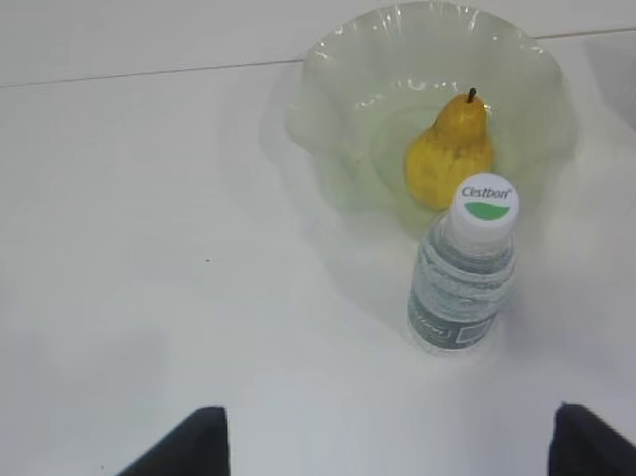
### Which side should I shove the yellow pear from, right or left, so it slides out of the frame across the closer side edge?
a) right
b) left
b

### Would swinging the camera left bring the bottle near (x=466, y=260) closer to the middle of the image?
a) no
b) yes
a

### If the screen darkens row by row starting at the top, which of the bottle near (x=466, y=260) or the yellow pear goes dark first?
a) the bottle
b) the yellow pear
b

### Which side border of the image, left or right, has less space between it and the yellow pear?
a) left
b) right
b

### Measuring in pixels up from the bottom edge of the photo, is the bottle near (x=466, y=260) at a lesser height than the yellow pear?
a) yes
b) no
a

